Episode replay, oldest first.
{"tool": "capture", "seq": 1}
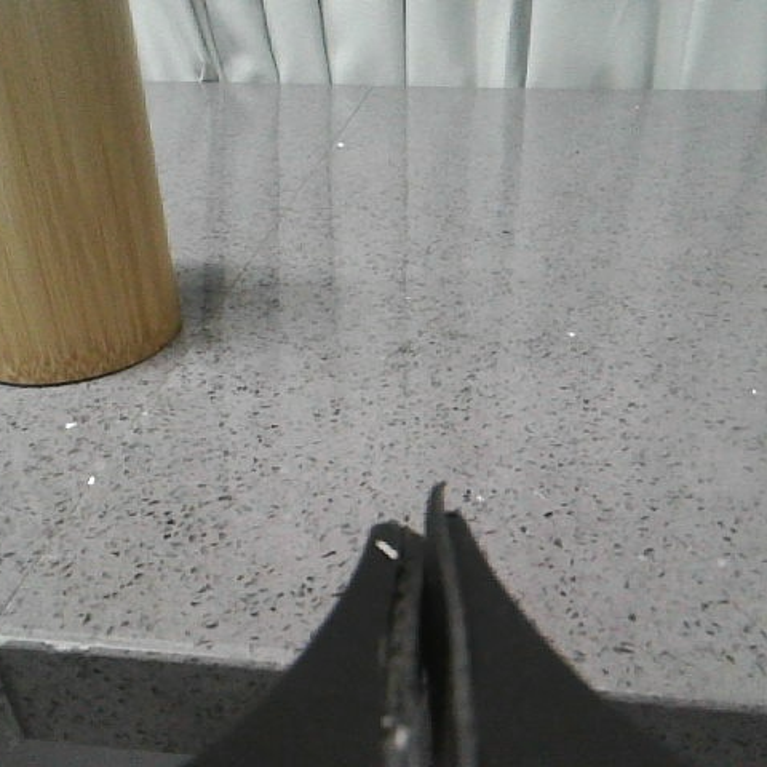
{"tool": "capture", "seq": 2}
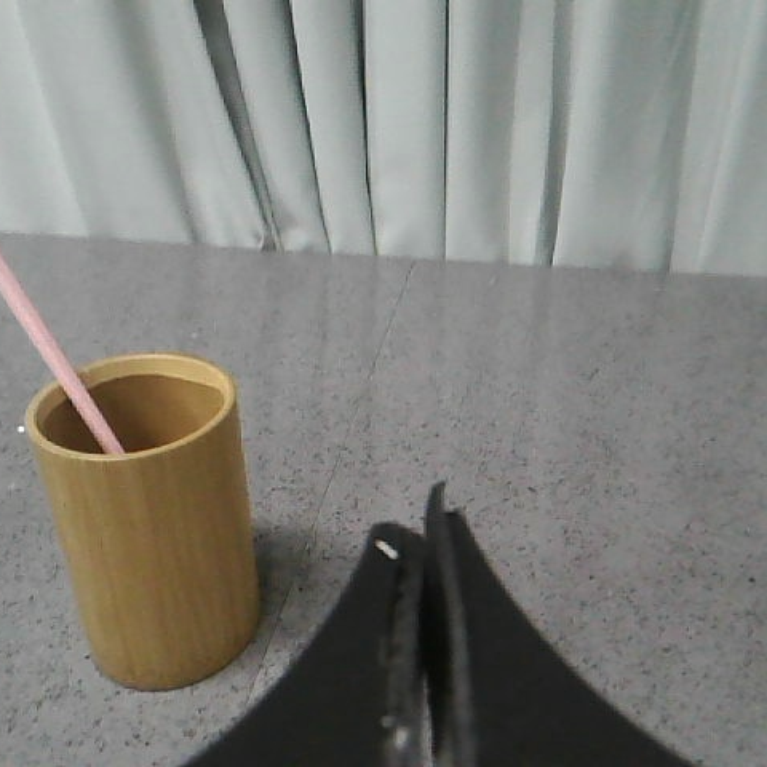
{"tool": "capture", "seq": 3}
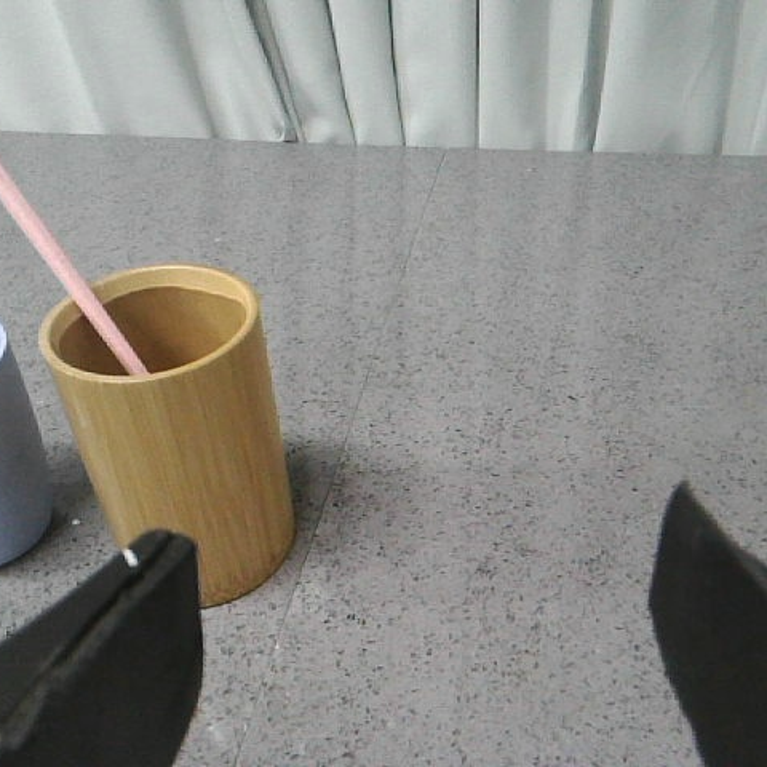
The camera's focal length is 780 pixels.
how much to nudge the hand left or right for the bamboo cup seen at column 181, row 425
That's 3.5 inches to the left.

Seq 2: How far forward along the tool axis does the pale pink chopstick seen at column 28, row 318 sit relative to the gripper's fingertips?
Around 8.3 inches to go.

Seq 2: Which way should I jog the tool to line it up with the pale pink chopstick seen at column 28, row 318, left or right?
Left, I think.

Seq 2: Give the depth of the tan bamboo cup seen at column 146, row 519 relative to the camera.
I'd say 12.1 inches.

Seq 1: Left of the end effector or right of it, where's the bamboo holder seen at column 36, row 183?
Left, judging by the image.

